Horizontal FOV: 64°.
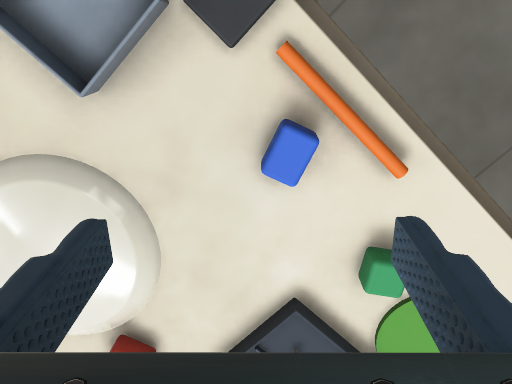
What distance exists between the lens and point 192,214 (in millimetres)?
366

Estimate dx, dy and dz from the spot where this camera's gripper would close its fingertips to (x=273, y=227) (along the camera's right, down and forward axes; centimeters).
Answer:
(1.8, 1.3, 20.7)

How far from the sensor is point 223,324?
410 millimetres

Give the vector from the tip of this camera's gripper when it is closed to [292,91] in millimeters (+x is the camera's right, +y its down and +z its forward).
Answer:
(31, -98, 163)

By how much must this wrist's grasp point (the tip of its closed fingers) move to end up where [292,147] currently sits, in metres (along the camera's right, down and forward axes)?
(0.030, -0.053, 0.151)

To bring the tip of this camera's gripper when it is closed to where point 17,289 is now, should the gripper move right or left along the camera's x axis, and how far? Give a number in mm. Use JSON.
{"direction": "left", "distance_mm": 65}

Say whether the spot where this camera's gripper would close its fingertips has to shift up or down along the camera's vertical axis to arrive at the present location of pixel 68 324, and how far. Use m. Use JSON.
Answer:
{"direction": "down", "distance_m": 0.022}

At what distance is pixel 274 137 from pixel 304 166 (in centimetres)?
3.3

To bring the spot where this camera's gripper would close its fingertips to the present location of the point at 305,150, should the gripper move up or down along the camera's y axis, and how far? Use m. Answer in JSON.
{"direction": "up", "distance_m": 0.051}

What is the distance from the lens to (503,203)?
1180 mm

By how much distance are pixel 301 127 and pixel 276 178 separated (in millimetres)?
44

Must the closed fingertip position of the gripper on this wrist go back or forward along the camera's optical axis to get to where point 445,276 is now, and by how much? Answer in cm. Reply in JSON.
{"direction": "back", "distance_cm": 4.4}

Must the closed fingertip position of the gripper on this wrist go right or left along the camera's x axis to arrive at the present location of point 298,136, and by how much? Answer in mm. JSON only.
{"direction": "right", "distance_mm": 34}

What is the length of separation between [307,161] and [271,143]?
3.3 centimetres

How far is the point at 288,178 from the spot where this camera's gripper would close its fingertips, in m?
0.17

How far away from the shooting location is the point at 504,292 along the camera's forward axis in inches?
15.47

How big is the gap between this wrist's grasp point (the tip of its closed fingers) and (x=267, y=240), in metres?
0.21

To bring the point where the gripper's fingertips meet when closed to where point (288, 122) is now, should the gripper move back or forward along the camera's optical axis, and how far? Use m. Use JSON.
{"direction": "forward", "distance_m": 0.154}

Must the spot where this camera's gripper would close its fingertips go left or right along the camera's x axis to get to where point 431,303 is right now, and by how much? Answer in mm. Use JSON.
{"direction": "right", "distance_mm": 55}

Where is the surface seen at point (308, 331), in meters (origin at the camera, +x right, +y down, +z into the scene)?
(0.050, 0.133, 0.395)
